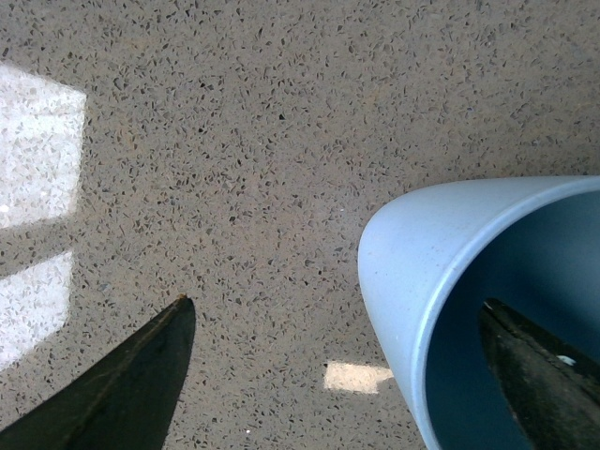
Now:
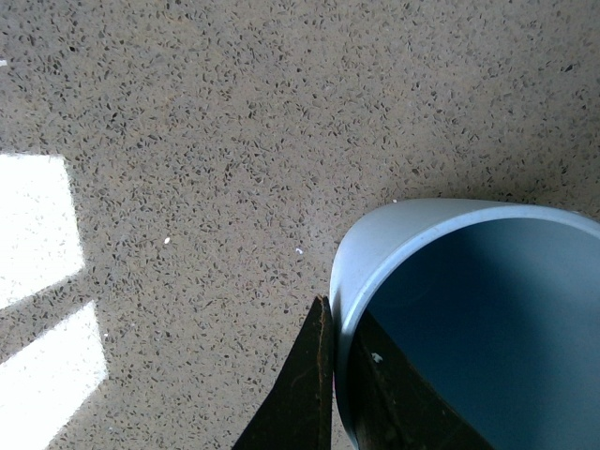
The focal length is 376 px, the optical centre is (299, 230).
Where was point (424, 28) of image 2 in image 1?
out of view
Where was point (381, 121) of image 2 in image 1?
out of view
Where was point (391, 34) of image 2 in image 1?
out of view
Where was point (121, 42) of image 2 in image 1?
[564, 36]
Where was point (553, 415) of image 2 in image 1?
out of view
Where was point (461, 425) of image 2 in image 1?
on the gripper
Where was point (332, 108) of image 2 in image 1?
out of view
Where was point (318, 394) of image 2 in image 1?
on the gripper
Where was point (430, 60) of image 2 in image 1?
out of view
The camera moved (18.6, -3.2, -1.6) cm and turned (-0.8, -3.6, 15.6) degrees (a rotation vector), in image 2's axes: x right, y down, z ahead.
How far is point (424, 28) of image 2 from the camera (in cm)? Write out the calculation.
Same point in image 1: out of view, so can't triangulate
Depth by eye ~ 18.0 cm
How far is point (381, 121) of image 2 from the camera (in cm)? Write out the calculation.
Same point in image 1: out of view, so can't triangulate
Depth by eye ~ 18.5 cm
